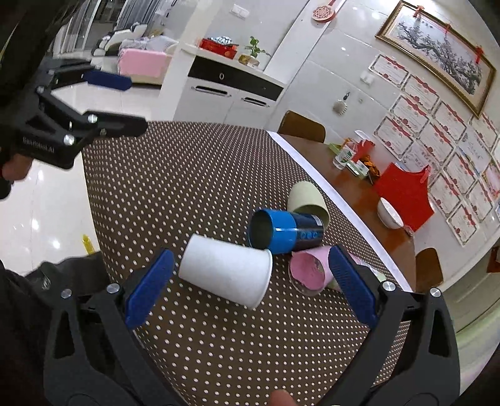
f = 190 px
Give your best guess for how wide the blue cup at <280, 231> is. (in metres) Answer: 0.061 m.
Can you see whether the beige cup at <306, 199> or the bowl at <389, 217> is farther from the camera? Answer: The bowl.
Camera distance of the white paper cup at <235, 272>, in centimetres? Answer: 17.8 cm.
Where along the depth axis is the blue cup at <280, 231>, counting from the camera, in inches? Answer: 9.9 in.
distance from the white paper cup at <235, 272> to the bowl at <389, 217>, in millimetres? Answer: 732 mm.
